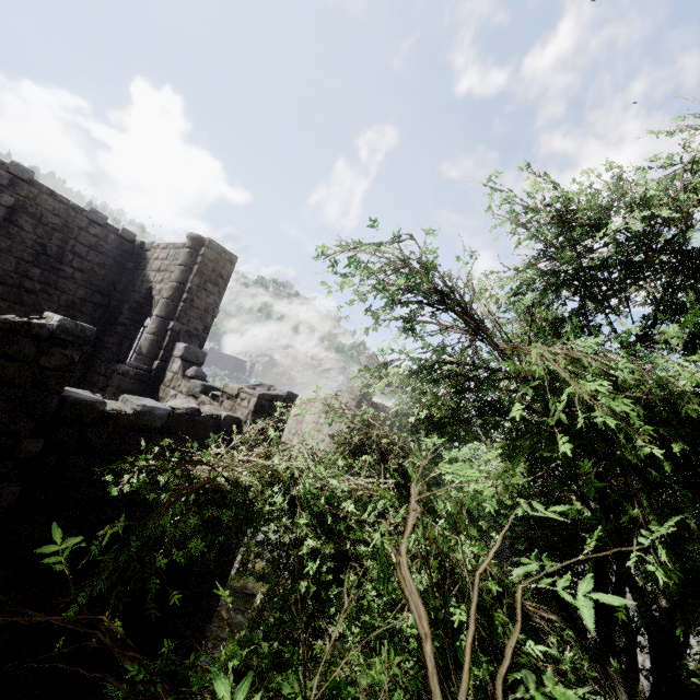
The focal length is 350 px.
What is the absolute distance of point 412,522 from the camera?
123 cm

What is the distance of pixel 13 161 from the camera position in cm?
1109

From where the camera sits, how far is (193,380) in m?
10.2

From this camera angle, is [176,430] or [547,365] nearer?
[547,365]

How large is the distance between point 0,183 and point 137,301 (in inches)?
198

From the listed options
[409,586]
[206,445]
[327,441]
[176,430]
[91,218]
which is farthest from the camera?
[327,441]

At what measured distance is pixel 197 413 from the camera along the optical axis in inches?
297

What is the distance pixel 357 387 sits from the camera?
22078 millimetres

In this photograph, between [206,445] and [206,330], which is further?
[206,330]

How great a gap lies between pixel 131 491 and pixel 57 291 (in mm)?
10008

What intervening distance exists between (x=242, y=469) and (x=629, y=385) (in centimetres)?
338

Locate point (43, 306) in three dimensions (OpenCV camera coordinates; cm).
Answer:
(-1087, -153, 1240)

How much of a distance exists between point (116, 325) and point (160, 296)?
100 inches

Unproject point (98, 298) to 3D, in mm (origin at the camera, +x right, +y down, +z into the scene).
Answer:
(-9833, -2035, 13711)

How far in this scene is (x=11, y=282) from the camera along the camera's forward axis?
1164 centimetres

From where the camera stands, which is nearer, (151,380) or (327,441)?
(151,380)

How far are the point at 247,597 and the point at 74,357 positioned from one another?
17.1 metres

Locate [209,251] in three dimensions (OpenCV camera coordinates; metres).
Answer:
(-4.70, -3.31, 11.70)

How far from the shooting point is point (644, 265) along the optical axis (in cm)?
347

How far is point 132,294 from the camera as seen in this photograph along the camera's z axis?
44.7ft

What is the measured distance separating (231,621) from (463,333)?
715 inches

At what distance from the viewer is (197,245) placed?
462 inches

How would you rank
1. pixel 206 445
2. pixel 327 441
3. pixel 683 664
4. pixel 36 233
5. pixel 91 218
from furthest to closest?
pixel 327 441 > pixel 91 218 > pixel 36 233 > pixel 206 445 > pixel 683 664
